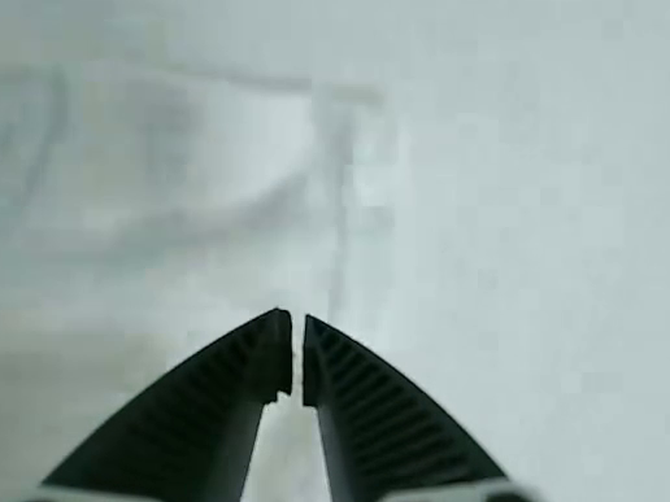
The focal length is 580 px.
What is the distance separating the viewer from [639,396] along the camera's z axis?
22.4cm

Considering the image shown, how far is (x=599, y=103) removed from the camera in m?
0.217

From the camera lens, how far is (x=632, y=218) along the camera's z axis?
22.1cm

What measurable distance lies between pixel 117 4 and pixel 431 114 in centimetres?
11.0

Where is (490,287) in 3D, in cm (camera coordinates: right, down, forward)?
(5.6, 1.3, 21.2)

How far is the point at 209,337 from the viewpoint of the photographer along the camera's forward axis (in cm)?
19.5

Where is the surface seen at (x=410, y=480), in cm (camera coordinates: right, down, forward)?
(1.1, 3.3, 8.5)

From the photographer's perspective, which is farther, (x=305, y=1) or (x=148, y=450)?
(x=305, y=1)

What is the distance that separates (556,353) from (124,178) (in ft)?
0.538

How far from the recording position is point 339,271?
0.663 ft

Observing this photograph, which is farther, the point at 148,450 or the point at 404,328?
the point at 404,328

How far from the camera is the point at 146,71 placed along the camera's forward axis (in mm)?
190

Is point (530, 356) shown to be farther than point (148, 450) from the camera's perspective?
Yes

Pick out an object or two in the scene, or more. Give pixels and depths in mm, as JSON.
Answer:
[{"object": "white shirt", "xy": [156, 183], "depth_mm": 191}]

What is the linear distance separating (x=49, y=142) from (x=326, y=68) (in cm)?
9.3

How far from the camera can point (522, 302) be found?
0.703 ft

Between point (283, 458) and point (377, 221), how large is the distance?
0.288 ft

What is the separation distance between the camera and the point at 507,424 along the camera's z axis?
0.215 metres
